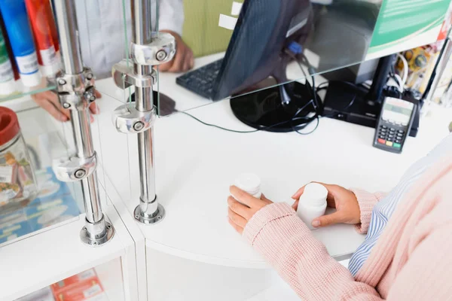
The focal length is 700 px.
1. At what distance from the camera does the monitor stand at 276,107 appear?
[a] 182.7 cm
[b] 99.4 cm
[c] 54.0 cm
[a]
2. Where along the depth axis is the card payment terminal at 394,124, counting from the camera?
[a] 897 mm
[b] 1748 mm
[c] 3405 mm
[b]
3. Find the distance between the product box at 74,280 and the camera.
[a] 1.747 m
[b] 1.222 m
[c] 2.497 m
[a]
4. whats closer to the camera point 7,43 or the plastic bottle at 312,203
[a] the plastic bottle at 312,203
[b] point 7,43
[b]
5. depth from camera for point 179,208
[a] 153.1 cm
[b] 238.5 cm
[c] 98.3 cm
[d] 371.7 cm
[a]
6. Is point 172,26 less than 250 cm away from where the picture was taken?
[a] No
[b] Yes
[b]
